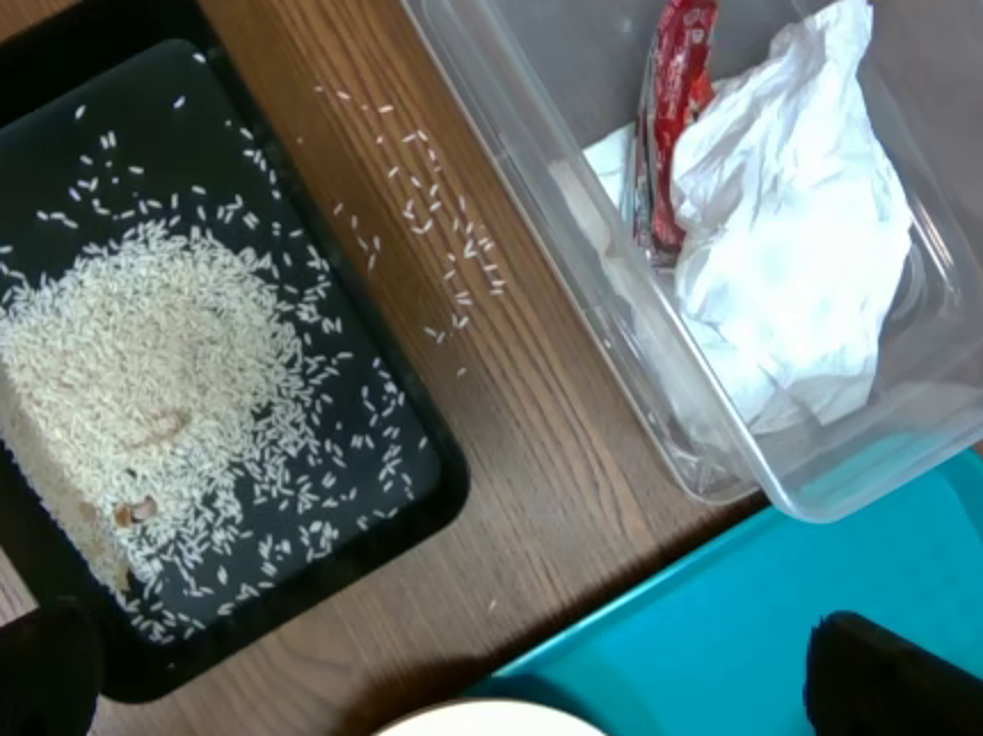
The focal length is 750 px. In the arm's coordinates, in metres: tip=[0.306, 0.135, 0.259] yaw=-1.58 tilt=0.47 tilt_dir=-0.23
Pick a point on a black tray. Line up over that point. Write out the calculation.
Black tray: at (113, 56)
Spot straight below the gripper: (394, 451)
Error right in the picture ≈ -0.131 m
Error up in the picture ≈ 0.181 m
Picture right, in the arm's axes = (cos(yaw), sin(yaw)) = (cos(-1.58), sin(-1.58)) = (-0.009, -1.000)
Picture up, in the arm's axes = (-sin(yaw), cos(yaw)) = (1.000, -0.009)
Move = error right × picture right + error up × picture up = -0.131 × (-0.009, -1.000) + 0.181 × (1.000, -0.009) = (0.182, 0.129) m
Target = tip + move = (0.306, 0.135) + (0.182, 0.129) = (0.488, 0.264) m
Length of the move = √(0.182² + 0.129²) = 0.223 m
Lined up to begin with (within 0.02 m)? 0.223 ≥ 0.02, so no
